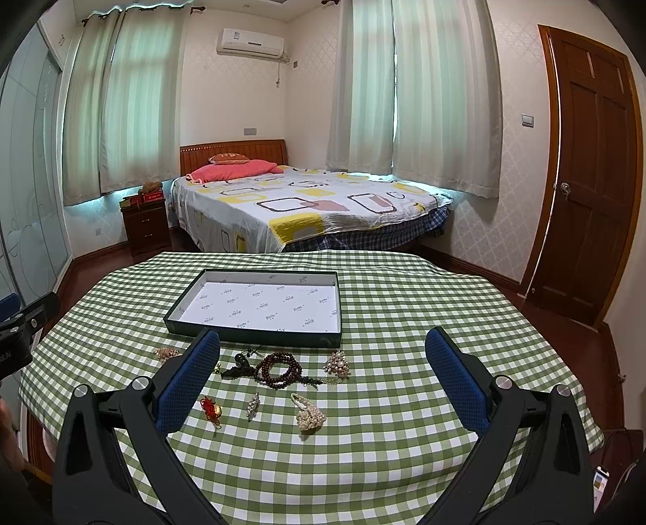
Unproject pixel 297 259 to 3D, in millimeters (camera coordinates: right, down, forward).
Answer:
(-78, -4, 752)

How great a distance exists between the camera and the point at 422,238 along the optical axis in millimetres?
1941

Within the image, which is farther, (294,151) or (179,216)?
(294,151)

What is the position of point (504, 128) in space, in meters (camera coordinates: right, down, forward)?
(1.230, -0.896, 1.173)

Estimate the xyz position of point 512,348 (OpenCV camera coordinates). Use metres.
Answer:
(0.375, 0.174, 0.363)

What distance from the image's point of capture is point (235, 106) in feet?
7.890

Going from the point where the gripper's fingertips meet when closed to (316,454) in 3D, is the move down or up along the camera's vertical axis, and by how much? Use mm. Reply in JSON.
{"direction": "down", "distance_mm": 192}

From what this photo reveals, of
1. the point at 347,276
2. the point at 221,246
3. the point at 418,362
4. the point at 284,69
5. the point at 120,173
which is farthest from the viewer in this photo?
the point at 284,69

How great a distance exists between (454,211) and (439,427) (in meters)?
1.757

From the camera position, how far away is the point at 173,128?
1922 millimetres

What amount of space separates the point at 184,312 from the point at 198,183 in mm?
1906

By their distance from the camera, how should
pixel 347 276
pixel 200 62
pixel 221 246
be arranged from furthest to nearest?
pixel 200 62 > pixel 221 246 > pixel 347 276

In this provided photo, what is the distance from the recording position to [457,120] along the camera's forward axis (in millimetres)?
1352

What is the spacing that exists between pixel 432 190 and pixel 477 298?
143.0 centimetres

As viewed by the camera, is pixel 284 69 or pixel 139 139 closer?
pixel 139 139

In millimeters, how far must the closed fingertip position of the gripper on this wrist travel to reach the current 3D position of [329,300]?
400

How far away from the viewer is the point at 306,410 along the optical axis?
276mm

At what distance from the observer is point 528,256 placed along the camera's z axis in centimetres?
131.5

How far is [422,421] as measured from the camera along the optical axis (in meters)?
0.262

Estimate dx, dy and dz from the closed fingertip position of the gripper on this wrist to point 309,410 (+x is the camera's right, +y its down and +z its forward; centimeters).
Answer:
(-1.9, 15.2, 14.2)

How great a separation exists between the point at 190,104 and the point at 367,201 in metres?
2.306

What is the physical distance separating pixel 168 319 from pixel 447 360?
0.454 metres

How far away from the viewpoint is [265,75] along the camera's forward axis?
96.39 inches

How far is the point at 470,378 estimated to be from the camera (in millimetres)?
70

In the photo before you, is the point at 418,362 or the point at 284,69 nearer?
the point at 418,362

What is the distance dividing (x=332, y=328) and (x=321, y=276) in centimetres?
15.6

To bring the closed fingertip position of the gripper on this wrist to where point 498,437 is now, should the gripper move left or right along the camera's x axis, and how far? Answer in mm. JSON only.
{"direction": "right", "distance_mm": 46}
